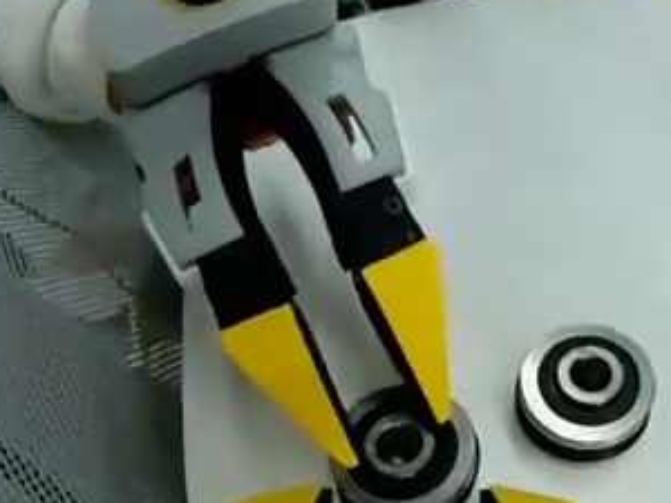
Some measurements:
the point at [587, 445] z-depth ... 4.3 in
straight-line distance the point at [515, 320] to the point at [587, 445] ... 2.4 in
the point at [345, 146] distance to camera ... 5.4 in
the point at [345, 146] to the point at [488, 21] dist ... 15.5 in
